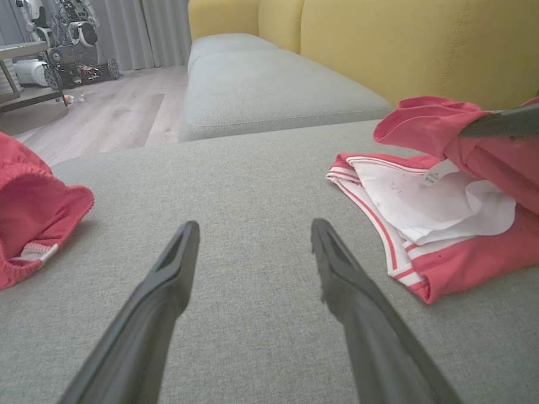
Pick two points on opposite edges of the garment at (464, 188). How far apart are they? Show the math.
True size ~ 16.5 cm
Edges: (408, 99), (516, 269)
Apparent size = sqrt((516 - 408)**2 + (269 - 99)**2) = 201 px
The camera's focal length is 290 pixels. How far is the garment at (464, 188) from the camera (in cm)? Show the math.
Distance from the camera = focal length * true size / apparent size = 290 * 16.5 / 201 = 23.8 cm
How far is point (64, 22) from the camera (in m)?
2.750
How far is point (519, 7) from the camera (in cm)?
55.7
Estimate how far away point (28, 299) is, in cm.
23.5
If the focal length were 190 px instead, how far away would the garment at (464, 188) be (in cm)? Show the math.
Distance from the camera = focal length * true size / apparent size = 190 * 16.5 / 201 = 15.6 cm
